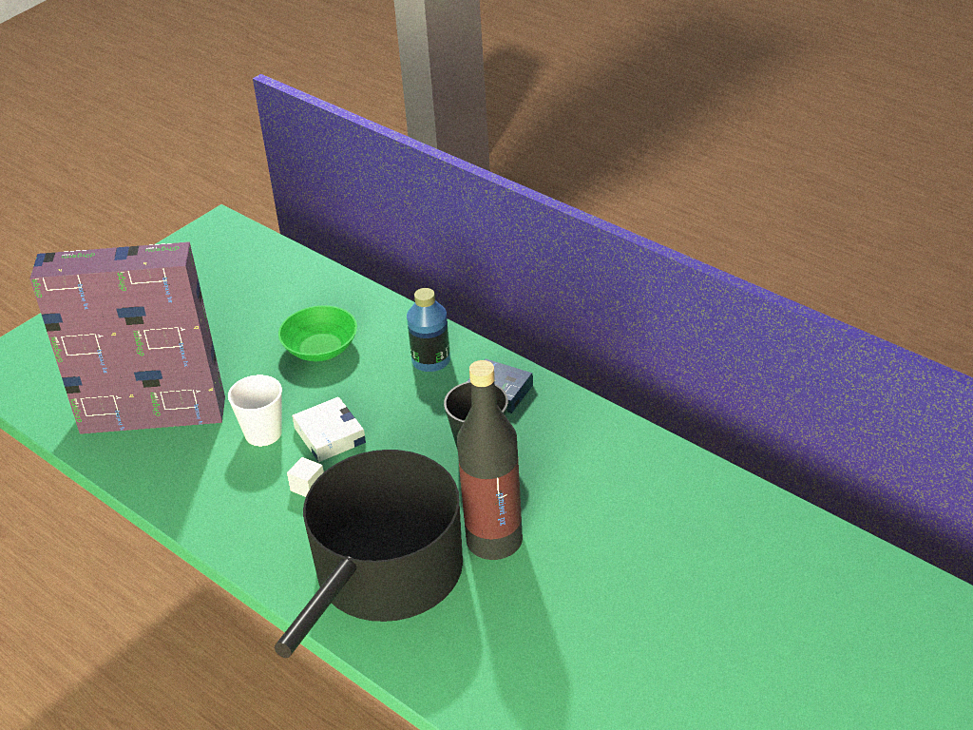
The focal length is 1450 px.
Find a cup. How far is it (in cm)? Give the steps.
Location: (257, 408)
Opposite edges: (255, 375), (255, 445)
Size in the image = 445 - 375 = 70 px
Real size ≈ 10.1 cm
Depth = focal length × real size / size in the image = 1450 × 10.1 / 70 = 209.2 cm
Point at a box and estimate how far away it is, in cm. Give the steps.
Location: (130, 336)
Opposite edges: (54, 355), (208, 320)
Size in the image = √((208 - 54)² + (355 - 320)²) = 158 px
Real size ≈ 22.3 cm
Depth = focal length × real size / size in the image = 1450 × 22.3 / 158 = 204.7 cm
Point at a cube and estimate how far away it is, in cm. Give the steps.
Location: (303, 475)
Opposite edges: (291, 491), (313, 461)
Size in the image = √((313 - 291)² + (491 - 461)²) = 37 px
Real size ≈ 5.2 cm
Depth = focal length × real size / size in the image = 1450 × 5.2 / 37 = 203.8 cm
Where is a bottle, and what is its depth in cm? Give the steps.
Location: (428, 332)
Opposite edges: (409, 331), (446, 328)
Size in the image = √((446 - 409)² + (331 - 328)²) = 37 px
Real size ≈ 5.7 cm
Depth = focal length × real size / size in the image = 1450 × 5.7 / 37 = 223.4 cm
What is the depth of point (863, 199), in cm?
371.6
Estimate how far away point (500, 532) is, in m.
1.890
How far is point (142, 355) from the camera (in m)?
2.068
